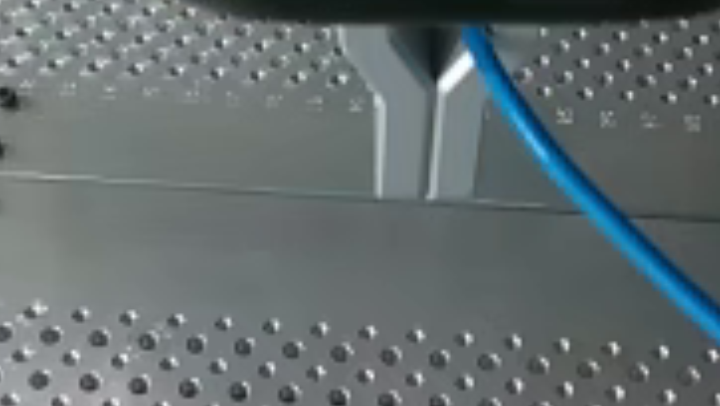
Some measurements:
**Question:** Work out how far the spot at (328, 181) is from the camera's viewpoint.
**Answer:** Around 54.8 cm.

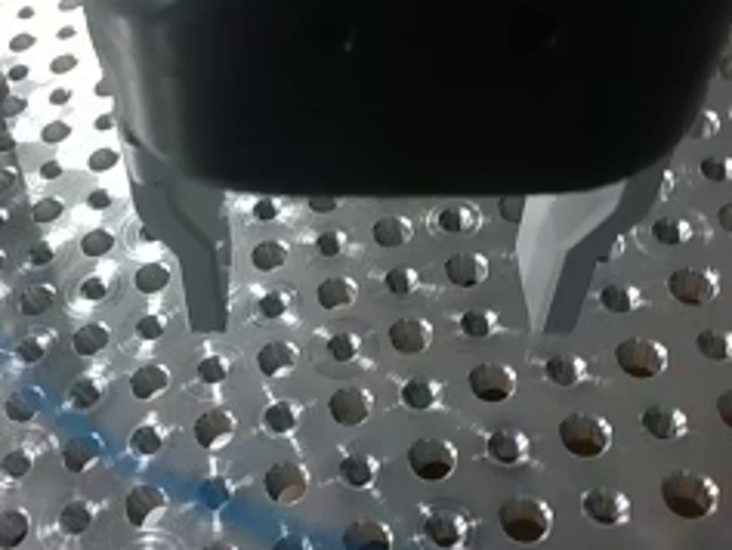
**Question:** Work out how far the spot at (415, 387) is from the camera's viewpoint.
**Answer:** Around 18.9 cm.

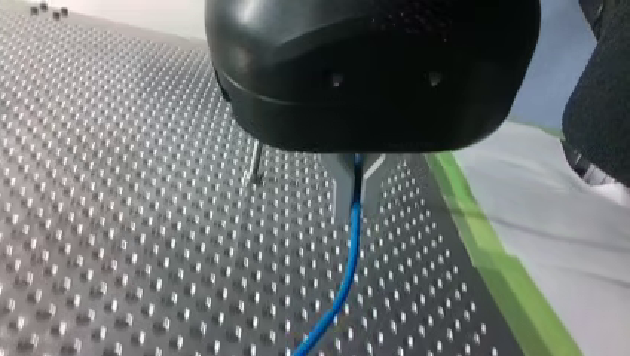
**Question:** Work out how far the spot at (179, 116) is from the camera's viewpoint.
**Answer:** Around 48.0 cm.

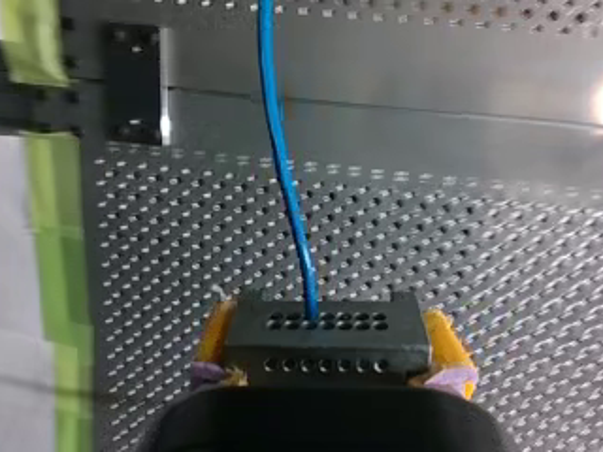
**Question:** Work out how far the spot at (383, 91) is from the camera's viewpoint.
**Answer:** Around 46.6 cm.

